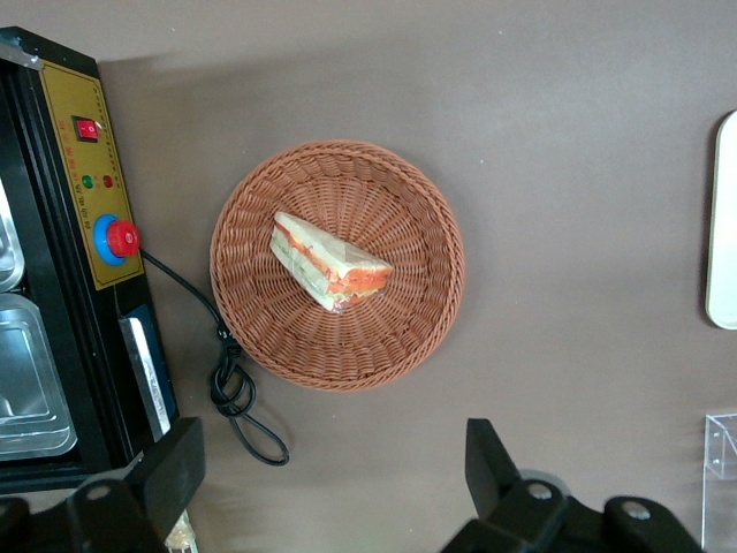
**Question:** How far apart, point to point, are point (x=30, y=77) and point (x=431, y=259), in centimeters? Round it.
**Answer:** 44 cm.

**Question:** Guess how far point (x=296, y=230) is from the lens. Give it in centimeters. Round it.
**Answer:** 49 cm.

**Question:** Give the 3D distance separating point (x=228, y=454) and point (x=510, y=476). Give it in centimeters. Round it.
**Answer:** 61 cm.

**Question:** Need to know if point (x=510, y=476) is further from the camera than point (x=431, y=259).
**Answer:** No.

